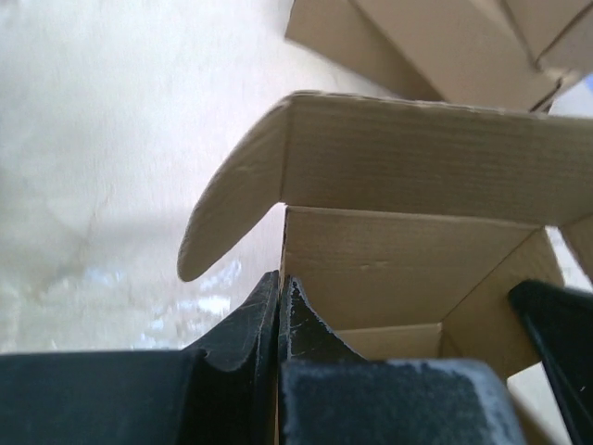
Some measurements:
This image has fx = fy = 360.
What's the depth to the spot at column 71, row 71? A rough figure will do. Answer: Roughly 28 cm
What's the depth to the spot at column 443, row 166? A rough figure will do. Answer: Roughly 11 cm
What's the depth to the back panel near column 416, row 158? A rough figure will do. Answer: Roughly 10 cm
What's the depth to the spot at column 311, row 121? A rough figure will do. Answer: Roughly 9 cm
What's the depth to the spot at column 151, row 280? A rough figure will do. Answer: Roughly 23 cm
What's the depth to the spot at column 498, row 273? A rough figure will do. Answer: Roughly 16 cm
